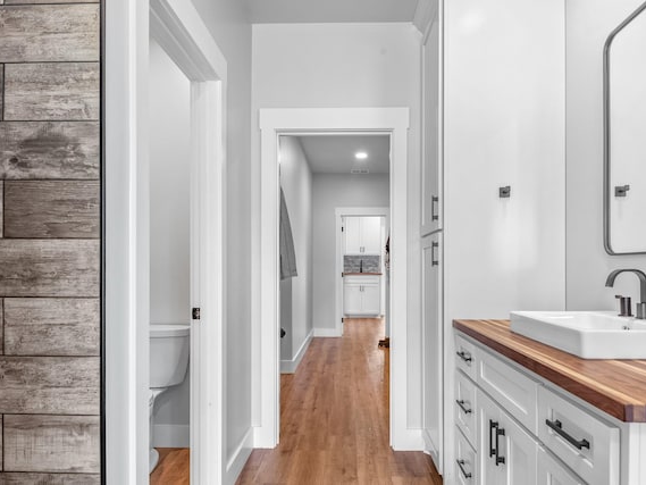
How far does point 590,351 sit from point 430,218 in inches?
52.7

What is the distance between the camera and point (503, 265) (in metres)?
2.17

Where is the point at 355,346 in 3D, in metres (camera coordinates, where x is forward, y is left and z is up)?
(6.47, -0.42, -1.35)

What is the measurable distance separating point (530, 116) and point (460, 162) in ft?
1.21

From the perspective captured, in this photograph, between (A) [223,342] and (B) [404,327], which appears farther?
(B) [404,327]

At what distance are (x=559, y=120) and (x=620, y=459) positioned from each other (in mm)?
1611

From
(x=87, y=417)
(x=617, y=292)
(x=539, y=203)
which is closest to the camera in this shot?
(x=87, y=417)

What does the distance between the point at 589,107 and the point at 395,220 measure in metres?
1.23

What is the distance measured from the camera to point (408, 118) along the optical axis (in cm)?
296

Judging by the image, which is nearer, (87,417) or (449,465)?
(87,417)

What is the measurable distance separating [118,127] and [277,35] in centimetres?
207

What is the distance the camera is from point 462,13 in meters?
2.19

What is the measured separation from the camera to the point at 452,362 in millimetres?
2177

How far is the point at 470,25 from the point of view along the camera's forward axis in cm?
219

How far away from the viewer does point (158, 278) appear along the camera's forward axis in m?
2.97

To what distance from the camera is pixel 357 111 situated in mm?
2998

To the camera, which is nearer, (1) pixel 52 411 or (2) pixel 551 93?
(1) pixel 52 411

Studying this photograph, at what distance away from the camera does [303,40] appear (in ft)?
10.0

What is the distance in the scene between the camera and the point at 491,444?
165cm

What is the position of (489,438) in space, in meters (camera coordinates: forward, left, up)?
(1.67, -0.56, -0.65)

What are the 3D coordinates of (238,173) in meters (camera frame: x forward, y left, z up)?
(2.68, 0.45, 0.37)

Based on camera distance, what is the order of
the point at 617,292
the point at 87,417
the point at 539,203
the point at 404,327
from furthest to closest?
1. the point at 404,327
2. the point at 539,203
3. the point at 617,292
4. the point at 87,417

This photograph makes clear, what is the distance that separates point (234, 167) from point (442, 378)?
1.43m
